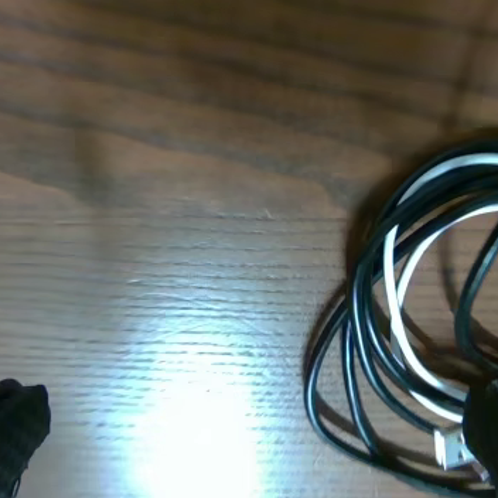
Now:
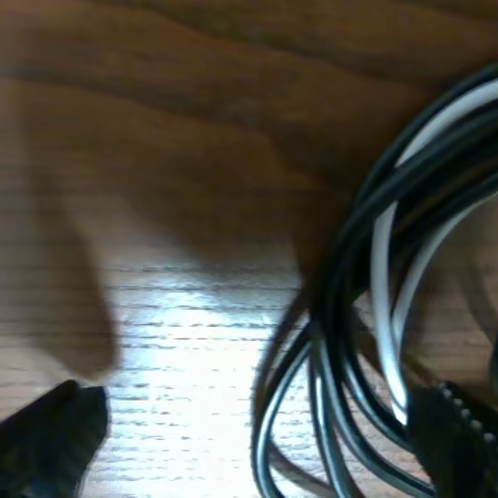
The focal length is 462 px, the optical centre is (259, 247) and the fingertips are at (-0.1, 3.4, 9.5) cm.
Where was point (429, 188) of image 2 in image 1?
[415, 218]
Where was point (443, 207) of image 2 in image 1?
[424, 229]
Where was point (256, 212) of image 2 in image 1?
[315, 232]
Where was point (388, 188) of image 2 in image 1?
[393, 217]
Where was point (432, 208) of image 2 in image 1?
[417, 230]
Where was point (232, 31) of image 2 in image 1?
[306, 128]
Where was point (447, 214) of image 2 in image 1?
[426, 234]
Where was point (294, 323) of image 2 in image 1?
[334, 303]
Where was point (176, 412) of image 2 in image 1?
[250, 364]
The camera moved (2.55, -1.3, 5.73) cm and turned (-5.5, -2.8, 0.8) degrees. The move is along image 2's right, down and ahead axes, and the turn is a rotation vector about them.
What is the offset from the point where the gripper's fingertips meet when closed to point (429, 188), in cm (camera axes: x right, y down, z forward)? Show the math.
Match in image 1: (415, 218)
Lens distortion: small
With the camera's turn undone = (415, 218) rotated by (5.5, 2.8, -0.8) degrees = (442, 170)
Disparity in y = 170 - 188 = -18 px
Pixels from centre = 170 - 247 = -77 px
Depth = (focal length * move down - pixels from centre * move ahead) / disparity = (462 * (-1.3) - (-77) * 5.73) / (-18) = (-600.6 - (-441.21)) / (-18) = -159.39 / (-18) = 8.9 cm
Right of the camera = (x - centre x) * depth / focal length = (429 - 259) * 8.9 / 462 = 3.3 cm
Down from the camera = (y - centre y) * depth / focal length = (188 - 247) * 8.9 / 462 = -1.1 cm
Offset = (right, down, depth) - fingertips = (3.3, -1.1, 8.9) - (-0.1, 3.4, 9.5) = (3.4, -4.5, -0.6) cm
Would the fingertips close on that exact spot? no
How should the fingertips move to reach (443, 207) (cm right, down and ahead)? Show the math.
Match in image 1: (424, 229)
Lens distortion: small
With the camera's turn undone = (424, 229) rotated by (5.5, 2.8, -0.8) degrees = (451, 181)
Disparity in y = 181 - 207 = -26 px
Pixels from centre = 181 - 247 = -66 px
Depth = (focal length * move down - pixels from centre * move ahead) / disparity = (462 * (-1.3) - (-66) * 5.73) / (-26) = (-600.6 - (-378.18)) / (-26) = -222.42 / (-26) = 8.6 cm
Right of the camera = (x - centre x) * depth / focal length = (443 - 259) * 8.6 / 462 = 3.4 cm
Down from the camera = (y - centre y) * depth / focal length = (207 - 247) * 8.6 / 462 = -0.7 cm
Offset = (right, down, depth) - fingertips = (3.4, -0.7, 8.6) - (-0.1, 3.4, 9.5) = (3.5, -4.1, -0.9) cm
Would the fingertips close on that exact spot? no
